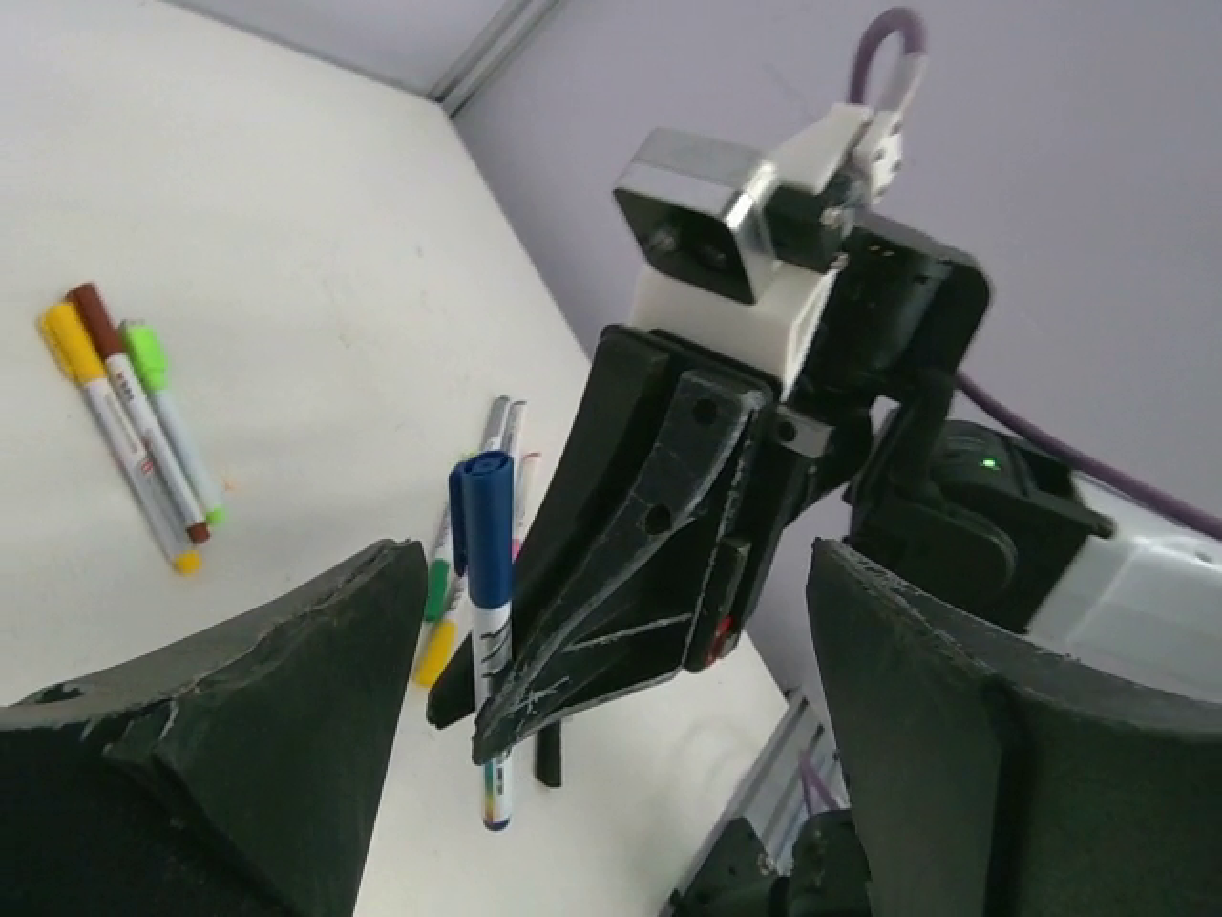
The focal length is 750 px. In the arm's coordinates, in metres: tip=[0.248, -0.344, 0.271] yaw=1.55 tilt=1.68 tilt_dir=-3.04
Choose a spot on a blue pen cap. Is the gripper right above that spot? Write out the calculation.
Blue pen cap: pixel (482, 482)
Spot straight below the gripper: (95, 875)
Gap right in the picture ≈ -0.020 m, ignoring height (the point only appears right of the landing spot because of the viewpoint)
Gap up in the picture ≈ 0.021 m
Picture right, in the arm's axes = (cos(yaw), sin(yaw)) = (cos(1.55), sin(1.55)) = (0.021, 1.000)
Picture up, in the arm's axes = (-sin(yaw), cos(yaw)) = (-1.000, 0.021)
Move = gap right × picture right + gap up × picture up = -0.020 × (0.021, 1.000) + 0.021 × (-1.000, 0.021) = (-0.021, -0.020) m
Goal = tip + move = (0.248, -0.344) + (-0.021, -0.020) = (0.227, -0.364) m
Distance to move = √((-0.021)² + (-0.020)²) = 0.029 m
Lined up (within 0.02 m)? 0.029 ≥ 0.02, so no
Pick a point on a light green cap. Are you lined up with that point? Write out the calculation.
Light green cap: pixel (146, 354)
Spot straight below the gripper: (95, 875)
Gap right in the picture ≈ -0.095 m, ignoring height (the point only appears right of the landing spot because of the viewpoint)
Gap up in the picture ≈ 0.207 m
Picture right, in the arm's axes = (cos(yaw), sin(yaw)) = (cos(1.55), sin(1.55)) = (0.021, 1.000)
Picture up, in the arm's axes = (-sin(yaw), cos(yaw)) = (-1.000, 0.021)
Move = gap right × picture right + gap up × picture up = -0.095 × (0.021, 1.000) + 0.207 × (-1.000, 0.021) = (-0.209, -0.091) m
Goal = tip + move = (0.248, -0.344) + (-0.209, -0.091) = (0.039, -0.435) m
Distance to move = √((-0.209)² + (-0.091)²) = 0.228 m
Lined up (within 0.02 m)? 0.228 ≥ 0.02, so no
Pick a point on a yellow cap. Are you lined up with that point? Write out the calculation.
Yellow cap: pixel (62, 325)
Spot straight below the gripper: (95, 875)
Gap right in the picture ≈ -0.128 m
Gap up in the picture ≈ 0.196 m
Picture right, in the arm's axes = (cos(yaw), sin(yaw)) = (cos(1.55), sin(1.55)) = (0.021, 1.000)
Picture up, in the arm's axes = (-sin(yaw), cos(yaw)) = (-1.000, 0.021)
Move = gap right × picture right + gap up × picture up = -0.128 × (0.021, 1.000) + 0.196 × (-1.000, 0.021) = (-0.199, -0.124) m
Goal = tip + move = (0.248, -0.344) + (-0.199, -0.124) = (0.049, -0.468) m
Distance to move = √((-0.199)² + (-0.124)²) = 0.234 m
Lined up (within 0.02 m)? 0.234 ≥ 0.02, so no
